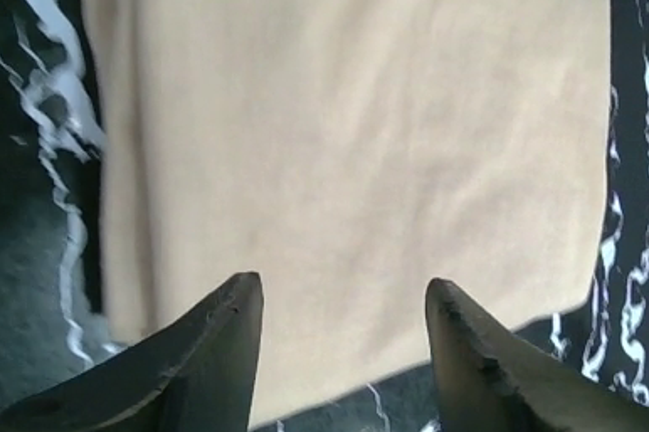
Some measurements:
the tan cloth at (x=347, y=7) along-axis offset from the jaw tips - 13cm
